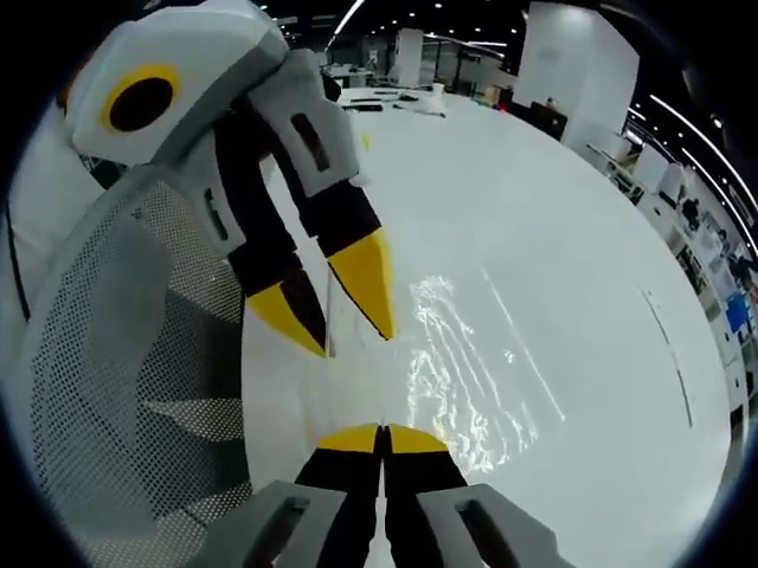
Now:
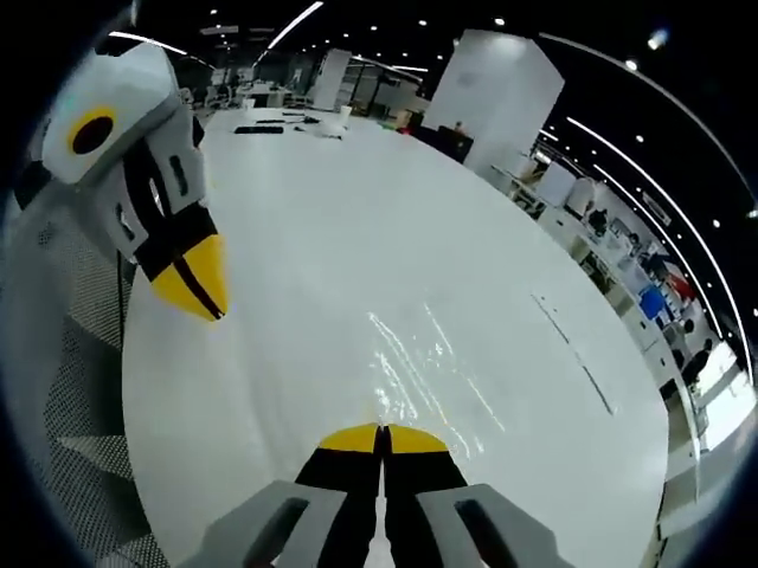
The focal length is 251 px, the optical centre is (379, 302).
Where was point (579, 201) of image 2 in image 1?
[673, 188]
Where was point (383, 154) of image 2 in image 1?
[487, 132]
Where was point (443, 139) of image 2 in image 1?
[537, 116]
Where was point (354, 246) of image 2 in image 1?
[484, 225]
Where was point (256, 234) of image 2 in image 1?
[384, 208]
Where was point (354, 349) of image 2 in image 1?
[494, 329]
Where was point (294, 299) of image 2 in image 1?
[433, 275]
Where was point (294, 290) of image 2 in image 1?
[432, 266]
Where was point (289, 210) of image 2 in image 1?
[413, 185]
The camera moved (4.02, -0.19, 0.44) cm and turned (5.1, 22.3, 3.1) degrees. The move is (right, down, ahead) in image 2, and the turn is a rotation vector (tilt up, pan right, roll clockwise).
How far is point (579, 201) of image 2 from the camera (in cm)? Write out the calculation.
Match in image 1: (673, 188)
Lens distortion: too large to triangulate
Depth: about 260.7 cm
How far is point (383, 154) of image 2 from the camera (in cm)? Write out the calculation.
Match in image 1: (487, 132)
Lens distortion: too large to triangulate
Depth: about 71.1 cm
